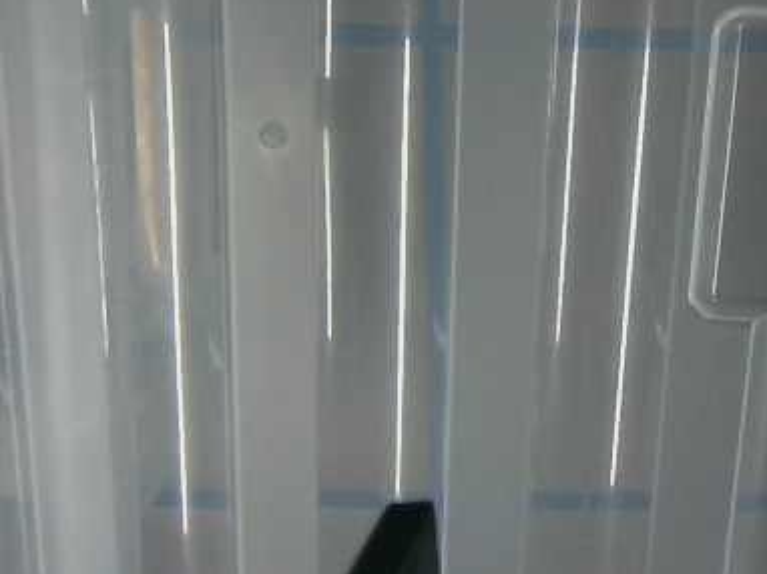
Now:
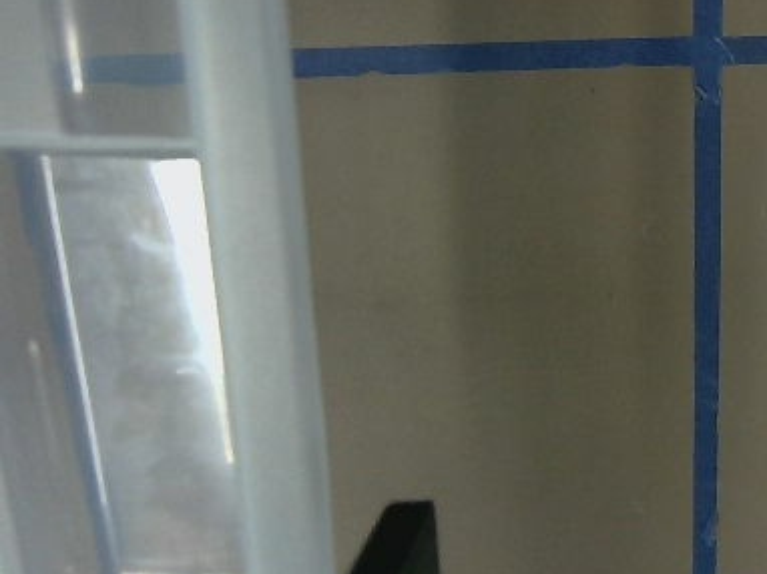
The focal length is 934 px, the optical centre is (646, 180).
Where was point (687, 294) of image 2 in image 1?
out of view
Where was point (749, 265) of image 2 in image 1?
out of view
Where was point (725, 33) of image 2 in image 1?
out of view
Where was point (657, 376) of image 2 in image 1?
out of view
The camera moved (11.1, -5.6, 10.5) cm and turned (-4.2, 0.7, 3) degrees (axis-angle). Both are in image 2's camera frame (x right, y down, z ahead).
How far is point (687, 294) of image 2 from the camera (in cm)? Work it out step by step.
Same point in image 1: out of view, so can't triangulate
Depth by eye ≈ 35.3 cm
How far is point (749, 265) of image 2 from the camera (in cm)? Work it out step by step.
Same point in image 1: out of view, so can't triangulate
Depth by eye ≈ 35.1 cm
